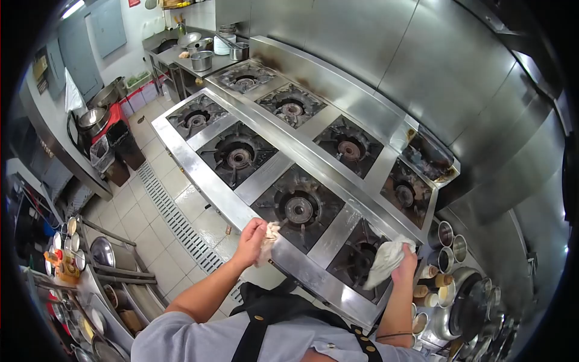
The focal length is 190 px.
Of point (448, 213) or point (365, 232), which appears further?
point (448, 213)

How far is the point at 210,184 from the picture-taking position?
780mm

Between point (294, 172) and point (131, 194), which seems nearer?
point (294, 172)

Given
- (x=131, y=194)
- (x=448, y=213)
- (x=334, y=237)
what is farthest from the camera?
(x=131, y=194)

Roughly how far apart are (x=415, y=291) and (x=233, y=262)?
75.5 cm

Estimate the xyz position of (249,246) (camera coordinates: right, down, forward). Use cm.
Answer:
(-10.8, 16.4, 42.6)

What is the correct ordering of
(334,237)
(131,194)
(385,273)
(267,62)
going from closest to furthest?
(385,273), (334,237), (267,62), (131,194)

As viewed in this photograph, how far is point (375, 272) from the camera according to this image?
55.9 cm

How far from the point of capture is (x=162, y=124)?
2.972 ft

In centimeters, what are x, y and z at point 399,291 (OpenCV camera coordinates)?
(31.4, 33.3, 41.0)

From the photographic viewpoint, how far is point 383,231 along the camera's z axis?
776 mm

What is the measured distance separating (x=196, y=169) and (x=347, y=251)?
780 millimetres

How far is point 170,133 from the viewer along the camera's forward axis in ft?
2.861

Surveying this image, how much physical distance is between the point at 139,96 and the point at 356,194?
3.076 metres

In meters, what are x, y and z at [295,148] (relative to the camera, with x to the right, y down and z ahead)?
(0.011, -0.146, 0.895)

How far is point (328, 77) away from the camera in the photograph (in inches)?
40.04

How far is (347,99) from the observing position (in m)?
1.020

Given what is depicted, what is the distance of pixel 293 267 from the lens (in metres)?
0.664

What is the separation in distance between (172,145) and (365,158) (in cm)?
101.1

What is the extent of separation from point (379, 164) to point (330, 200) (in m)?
0.337

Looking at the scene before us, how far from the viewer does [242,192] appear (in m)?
0.776

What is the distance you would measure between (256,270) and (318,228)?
802 mm

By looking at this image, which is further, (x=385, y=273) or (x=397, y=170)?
(x=397, y=170)
